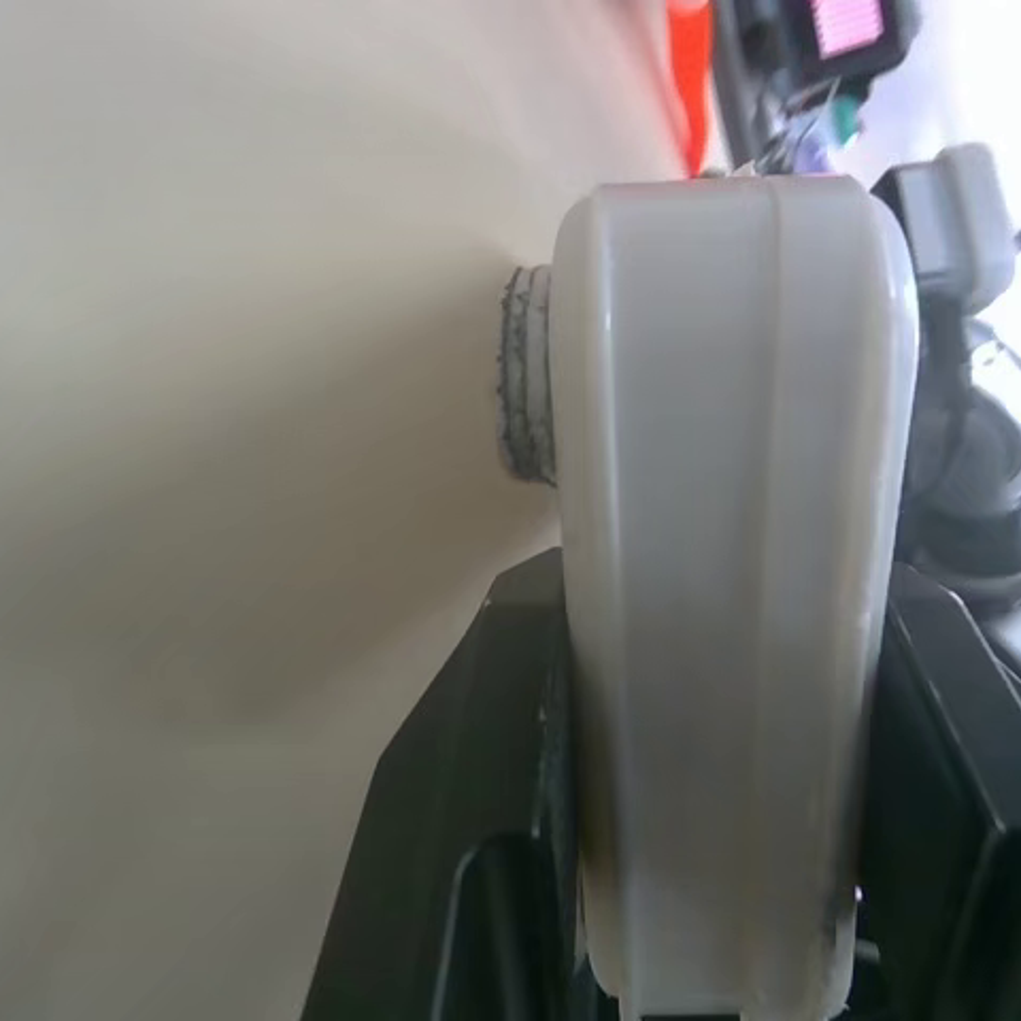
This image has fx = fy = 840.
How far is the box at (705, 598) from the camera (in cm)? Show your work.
Real size ~ 2.4 cm
Endpoints: (566, 598), (885, 598)
Apparent size = 885 - 566 = 319 px
Depth = focal length * real size / apparent size = 840 * 2.4 / 319 = 6.3 cm
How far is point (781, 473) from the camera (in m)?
0.061
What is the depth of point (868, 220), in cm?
6.0
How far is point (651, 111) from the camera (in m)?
0.368
